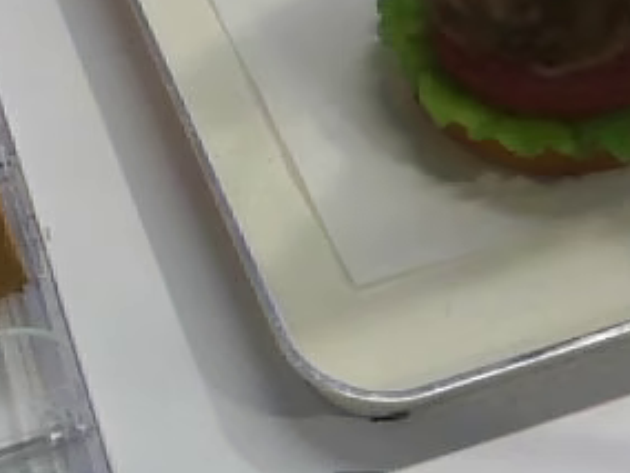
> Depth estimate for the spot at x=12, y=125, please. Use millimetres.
351 mm.
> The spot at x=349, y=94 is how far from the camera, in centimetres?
35.1 cm.
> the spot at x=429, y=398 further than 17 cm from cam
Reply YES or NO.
YES.
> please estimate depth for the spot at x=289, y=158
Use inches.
13.1 in.
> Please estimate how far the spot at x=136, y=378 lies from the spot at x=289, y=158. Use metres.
0.085 m.
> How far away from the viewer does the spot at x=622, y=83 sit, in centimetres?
32.0 cm.
